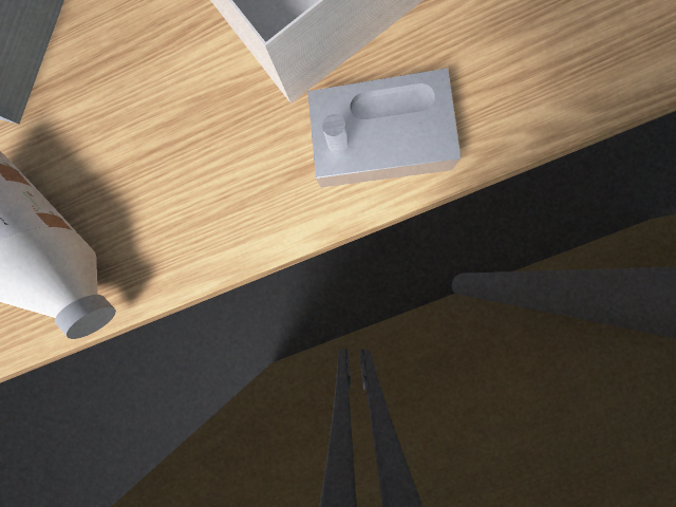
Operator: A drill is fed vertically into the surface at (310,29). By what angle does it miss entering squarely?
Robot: 90 degrees.
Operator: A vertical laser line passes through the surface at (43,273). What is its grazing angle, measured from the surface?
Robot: 47 degrees.
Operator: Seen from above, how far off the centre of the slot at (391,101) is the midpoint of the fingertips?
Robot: 0.16 meters.
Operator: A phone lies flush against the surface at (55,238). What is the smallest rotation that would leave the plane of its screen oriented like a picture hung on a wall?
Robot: 18 degrees.
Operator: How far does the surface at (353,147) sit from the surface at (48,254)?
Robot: 0.22 meters.
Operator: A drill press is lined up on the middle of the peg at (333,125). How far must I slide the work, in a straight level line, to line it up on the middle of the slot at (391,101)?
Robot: 0.05 meters.
